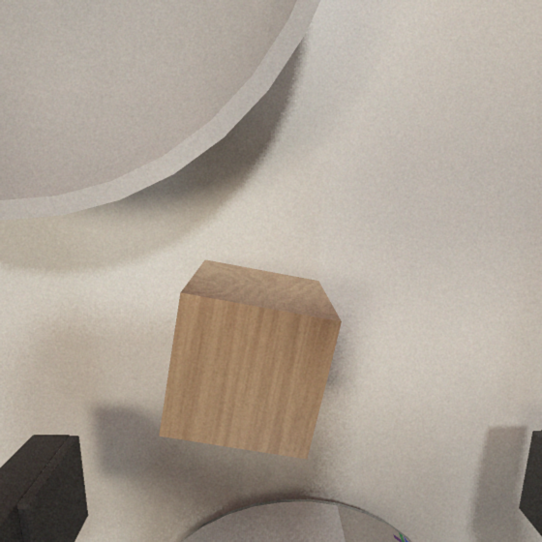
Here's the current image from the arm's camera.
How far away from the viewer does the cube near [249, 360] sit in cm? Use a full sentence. The distance between the lens and the cube near [249, 360] is 7cm.
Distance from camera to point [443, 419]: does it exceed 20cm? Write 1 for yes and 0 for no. 0
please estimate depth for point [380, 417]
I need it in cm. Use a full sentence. The distance from the camera to point [380, 417] comes out to 10cm.
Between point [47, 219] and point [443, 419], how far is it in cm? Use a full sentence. The 3D distance between point [443, 419] and point [47, 219] comes to 11cm.
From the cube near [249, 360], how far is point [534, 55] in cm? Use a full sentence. Between the cube near [249, 360] and point [534, 55], the distance is 9cm.
